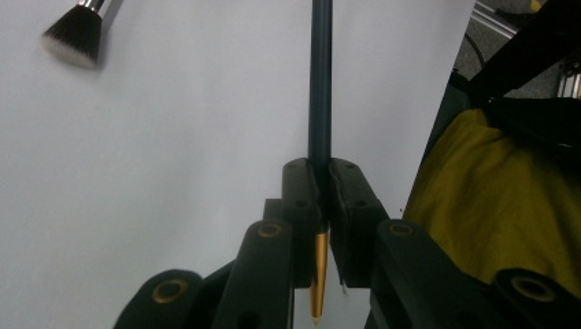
(1) Check whether the distance from the camera to the point at 48,129 exceeds 8 cm.
1) No
2) Yes
Solution: 2)
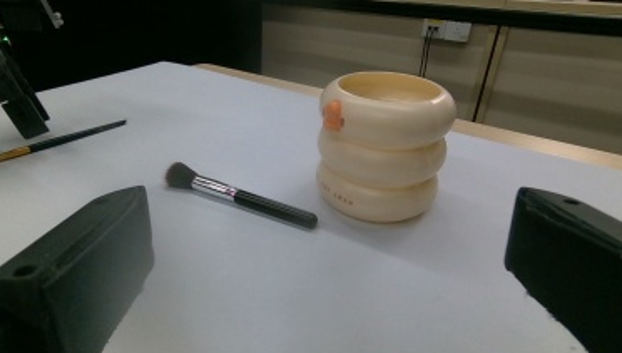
(2) Check whether the distance from the camera to the thin brush @ 54,143 exceeds 50 cm.
1) No
2) Yes
Solution: 1)
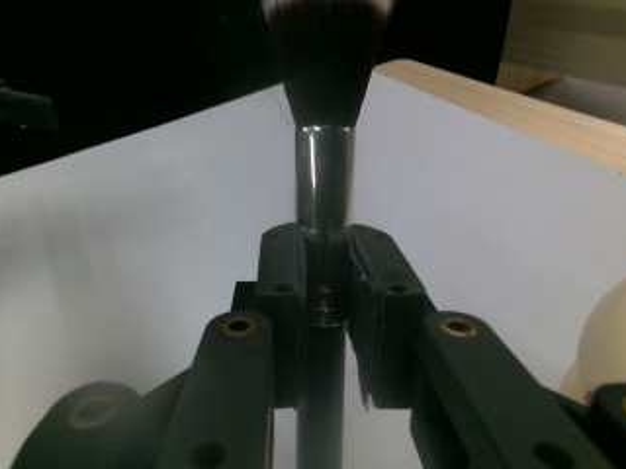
(3) Check whether the distance from the camera to the makeup brush @ 321,126 exceeds 10 cm.
1) Yes
2) No
Solution: 2)
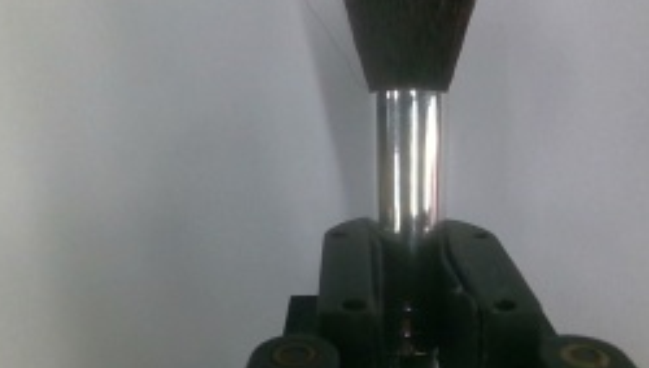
(4) Check whether the distance from the camera to the point at 489,45 exceeds 6.8 cm.
1) No
2) Yes
Solution: 2)
